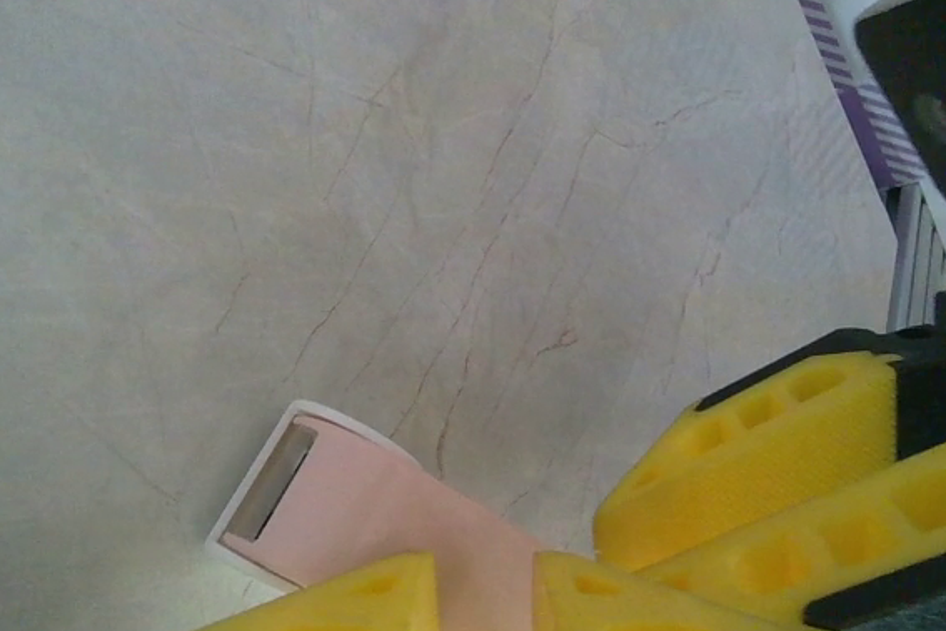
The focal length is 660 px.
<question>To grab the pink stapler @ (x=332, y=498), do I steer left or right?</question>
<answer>left</answer>
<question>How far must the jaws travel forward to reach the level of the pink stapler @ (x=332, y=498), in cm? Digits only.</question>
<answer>0.7</answer>
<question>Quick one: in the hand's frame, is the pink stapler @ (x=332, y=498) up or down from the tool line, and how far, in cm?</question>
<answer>1.0 up</answer>
